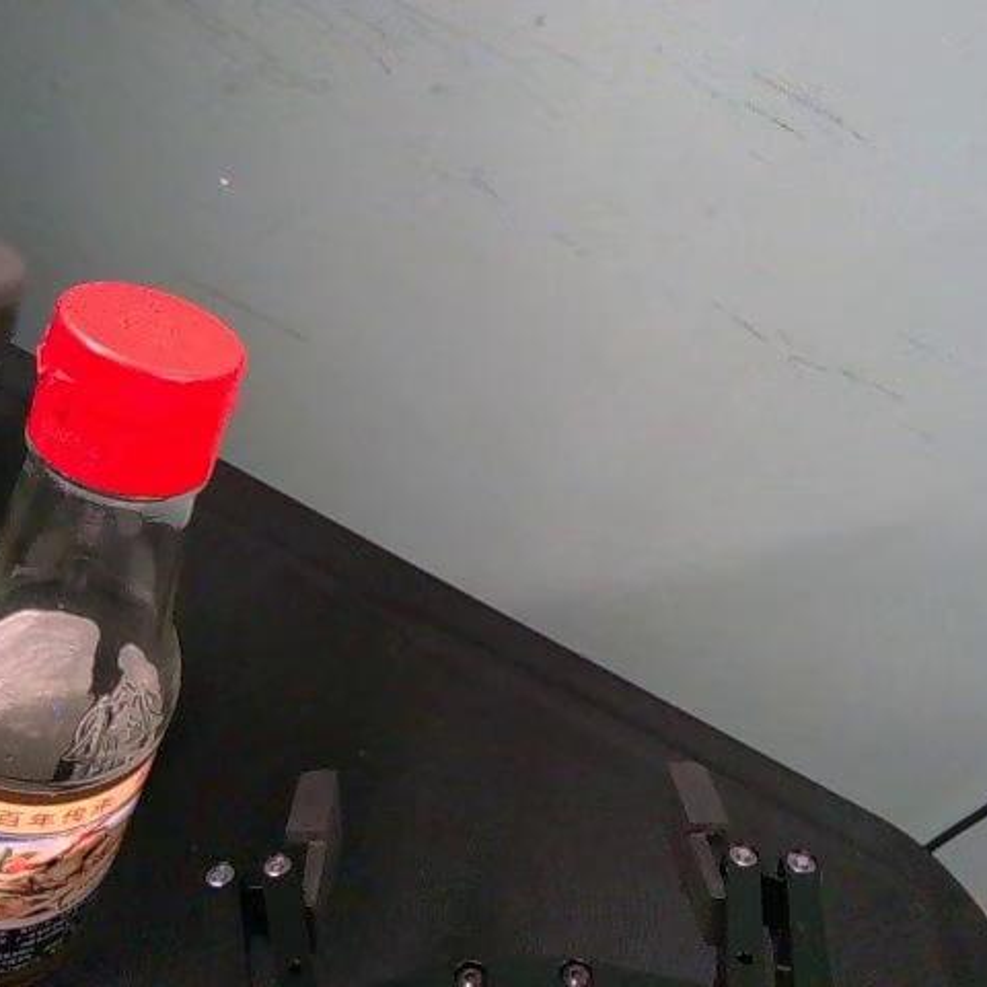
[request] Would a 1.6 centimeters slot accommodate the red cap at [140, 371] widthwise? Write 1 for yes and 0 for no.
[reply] 0
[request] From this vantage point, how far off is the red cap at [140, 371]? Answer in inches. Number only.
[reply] 4.7
